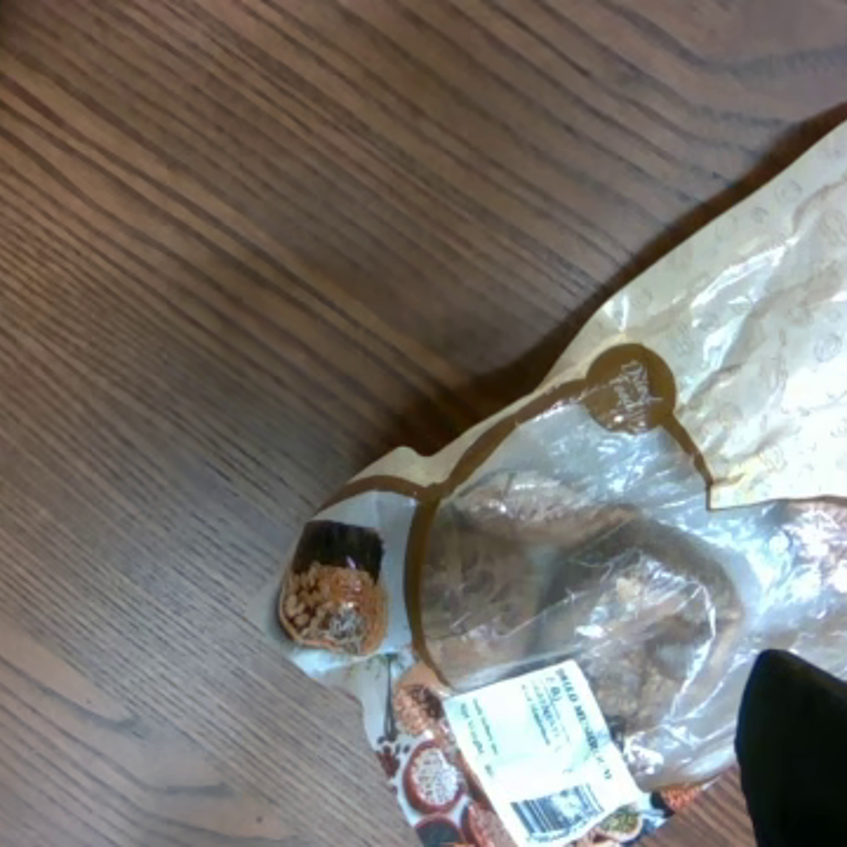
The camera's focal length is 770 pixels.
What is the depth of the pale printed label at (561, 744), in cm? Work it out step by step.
Physical size ≈ 3.9 cm
Endpoints: (482, 784), (606, 722)
Size in the image = √((606 - 482)² + (784 - 722)²) = 139 px
Distance from the camera = focal length · physical size / size in the image = 770 · 3.9 / 139 = 21.6 cm
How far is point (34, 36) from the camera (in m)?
0.222
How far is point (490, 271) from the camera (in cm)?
21.0
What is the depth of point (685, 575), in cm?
19.5
